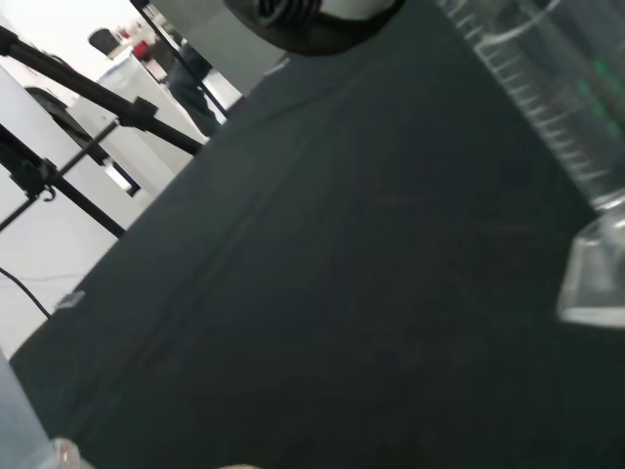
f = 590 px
Question: Looking at this photo, what's the depth of the point at (130,301)? Answer in a sentence.
Answer: From the lens, the point at (130,301) is about 48.8 cm away.

Question: What depth would a depth sensor at the camera report for the point at (542,440)? Answer in a sentence.
Answer: As far as I can tell, the point at (542,440) is 18.4 cm from the camera.

Question: Say the depth of the point at (93,361). Answer in a sentence.
Answer: The depth at the point at (93,361) is 44.0 cm.

Question: Which is the more distant of the point at (308,201) and the point at (384,92)? Answer in a sentence.
Answer: Seen from the camera, of the point at (308,201) and the point at (384,92) the further one is the point at (384,92).

Question: Report the depth value at the point at (458,423). Answer in a sentence.
Answer: The point at (458,423) has a depth from the camera of 20.6 cm.

Question: distance from camera to the point at (481,450)? Answer in a sentence.
Answer: The camera is separated from the point at (481,450) by 19.3 cm.

